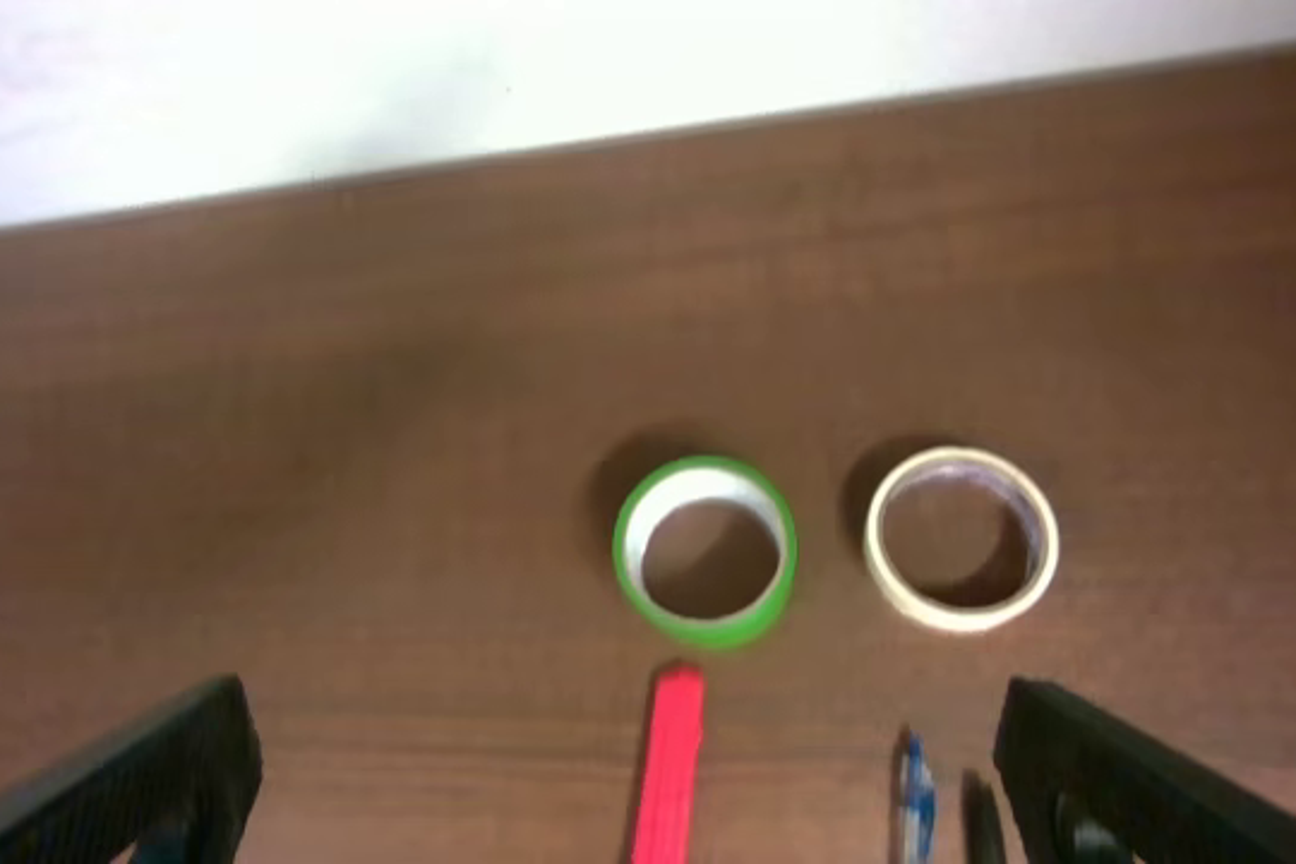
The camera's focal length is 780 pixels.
In this frame rotated by 180 degrees, is the beige tape roll seen at [946, 464] to the right or left of the green tape roll seen at [702, 478]?

left

Which word wrongly describes where the beige tape roll seen at [946, 464] is relative to the green tape roll seen at [702, 478], left or right?

left

